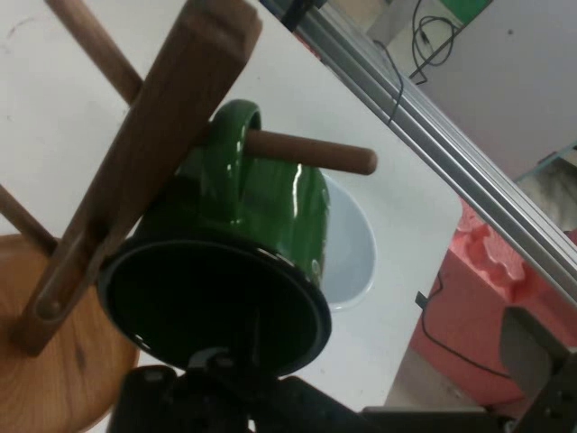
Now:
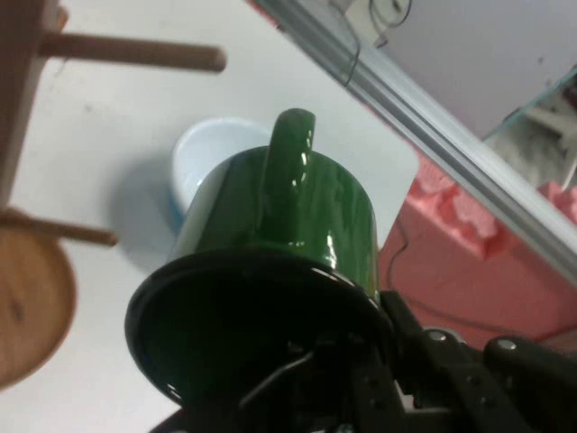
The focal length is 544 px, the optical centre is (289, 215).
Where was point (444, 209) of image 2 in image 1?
[473, 249]
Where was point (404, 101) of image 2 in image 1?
[444, 142]
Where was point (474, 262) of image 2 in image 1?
[501, 306]
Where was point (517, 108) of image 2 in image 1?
[553, 153]
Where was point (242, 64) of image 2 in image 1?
[295, 103]
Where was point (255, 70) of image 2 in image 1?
[307, 110]
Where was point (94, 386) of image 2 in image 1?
out of view
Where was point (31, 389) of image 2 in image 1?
out of view
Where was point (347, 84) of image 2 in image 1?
[389, 122]
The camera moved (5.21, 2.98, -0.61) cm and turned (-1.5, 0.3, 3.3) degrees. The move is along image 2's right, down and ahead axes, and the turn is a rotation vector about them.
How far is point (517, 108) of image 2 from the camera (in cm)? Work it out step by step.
Match in image 1: (553, 153)
Lens distortion: small
Without the rotation = (553, 153) rotated by (1.5, -0.3, -3.3) degrees = (546, 124)
Parallax in x = 546 - 517 = 29 px
Pixels from centre = 546 - 289 = 257 px
Depth = (focal length · move right - pixels from centre · move ahead) / parallax = (544 · 5.21 - 257 · (-0.61)) / 29 = (2834.24 - (-156.77)) / 29 = 2991.01 / 29 = 103.1 cm
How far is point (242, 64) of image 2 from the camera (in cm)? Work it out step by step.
Match in image 1: (295, 103)
Lens distortion: small
Without the rotation = (295, 103) rotated by (1.5, -0.3, -3.3) degrees = (285, 88)
Parallax in x = 285 - 242 = 43 px
Pixels from centre = 285 - 289 = -4 px
Depth = (focal length · move right - pixels from centre · move ahead) / parallax = (544 · 5.21 - (-4) · (-0.61)) / 43 = (2834.24 - 2.44) / 43 = 2831.8 / 43 = 65.9 cm
